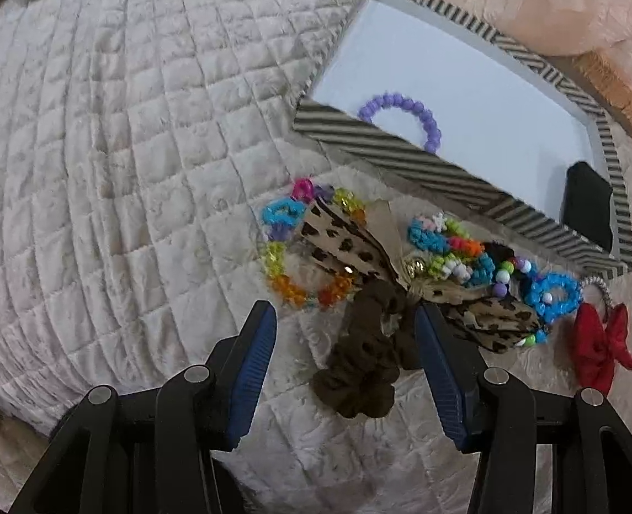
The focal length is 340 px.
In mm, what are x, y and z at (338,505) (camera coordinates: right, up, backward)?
(9, -145, -160)

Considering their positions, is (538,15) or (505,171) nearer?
(505,171)

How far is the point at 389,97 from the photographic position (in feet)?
0.773

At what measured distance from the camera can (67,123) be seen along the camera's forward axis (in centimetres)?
18.5

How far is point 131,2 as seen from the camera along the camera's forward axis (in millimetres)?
234

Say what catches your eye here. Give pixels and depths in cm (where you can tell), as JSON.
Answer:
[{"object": "purple bead bracelet", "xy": [404, 112]}, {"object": "brown scrunchie", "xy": [365, 366], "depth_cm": 15.4}, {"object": "leopard bow", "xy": [349, 245], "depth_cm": 17.5}, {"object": "red bow", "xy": [600, 344], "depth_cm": 19.4}, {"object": "black cushion", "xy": [589, 206], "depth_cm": 22.4}, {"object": "rainbow bead bracelet", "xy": [293, 256]}]

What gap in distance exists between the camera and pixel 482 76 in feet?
0.944

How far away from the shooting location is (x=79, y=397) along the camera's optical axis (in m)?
0.163

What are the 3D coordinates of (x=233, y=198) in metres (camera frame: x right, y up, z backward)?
(-0.050, 0.034, -0.197)

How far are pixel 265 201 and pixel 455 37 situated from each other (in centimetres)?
29.5

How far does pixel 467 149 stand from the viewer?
248 mm

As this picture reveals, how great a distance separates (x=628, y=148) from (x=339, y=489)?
60.2cm

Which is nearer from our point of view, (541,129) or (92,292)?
(92,292)

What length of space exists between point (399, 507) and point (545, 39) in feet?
1.779

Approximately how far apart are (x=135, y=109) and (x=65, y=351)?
0.548 ft

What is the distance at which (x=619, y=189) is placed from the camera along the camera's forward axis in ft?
0.831

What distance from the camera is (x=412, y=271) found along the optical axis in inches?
7.58
